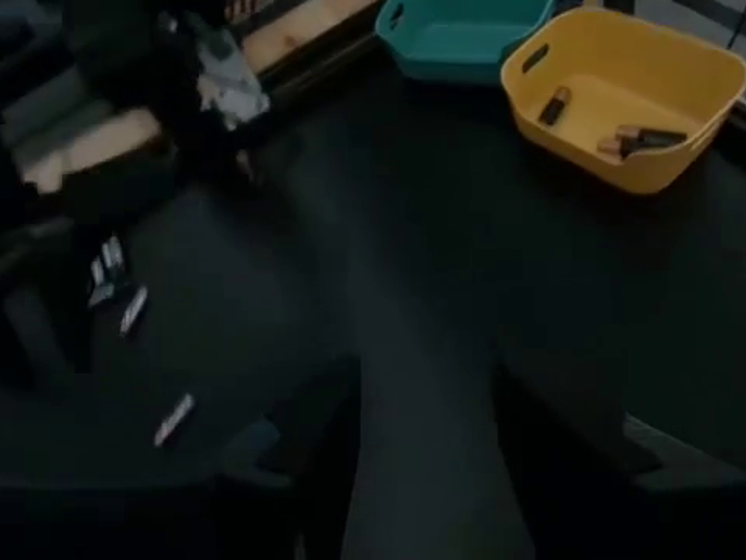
1. In the wrist camera image, what side-to-side and up-down translation aligns the tool tip with the dark battery located at (557,103) (centimeters)?
Right 14 cm, up 5 cm
2. What distance along the pointing axis separates the jaws from the dark battery located at (557,103) (centimeters)?
36 cm
